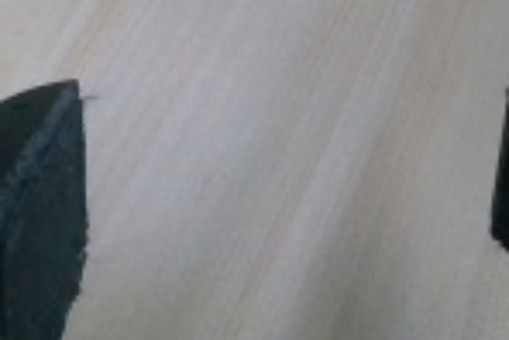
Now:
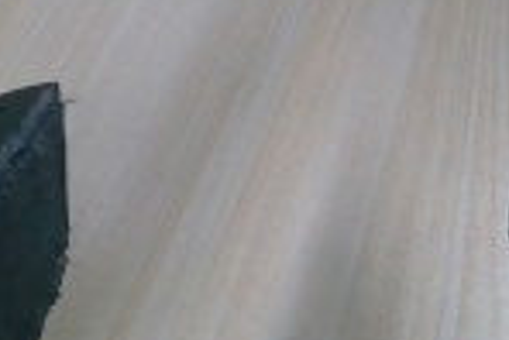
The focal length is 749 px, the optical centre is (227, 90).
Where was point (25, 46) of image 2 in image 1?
[147, 17]
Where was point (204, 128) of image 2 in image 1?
[326, 104]
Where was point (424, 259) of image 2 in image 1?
out of view
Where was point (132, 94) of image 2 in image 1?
[253, 67]
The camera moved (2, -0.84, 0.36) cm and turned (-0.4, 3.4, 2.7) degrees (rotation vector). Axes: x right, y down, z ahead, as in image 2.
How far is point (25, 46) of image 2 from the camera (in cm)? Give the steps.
In image 1: (147, 17)
Lens distortion: small
Corrected for the turn = (147, 17) rotated by (0.4, -3.4, -2.7) degrees = (98, 16)
Disparity in x = 98 - 25 = 73 px
Pixels from centre = 98 - 227 = -129 px
Depth = (focal length · move right - pixels from centre · move ahead) / disparity = (749 · 2 - (-129) · 0.36) / 73 = (1498 - (-46.44)) / 73 = 1544.44 / 73 = 21.2 cm
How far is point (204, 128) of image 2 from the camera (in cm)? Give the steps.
In image 1: (326, 104)
Lens distortion: small
Corrected for the turn = (326, 104) rotated by (0.4, -3.4, -2.7) degrees = (282, 95)
Disparity in x = 282 - 204 = 78 px
Pixels from centre = 282 - 227 = 55 px
Depth = (focal length · move right - pixels from centre · move ahead) / disparity = (749 · 2 - 55 · 0.36) / 78 = (1498 - 19.8) / 78 = 1478.2 / 78 = 19.0 cm
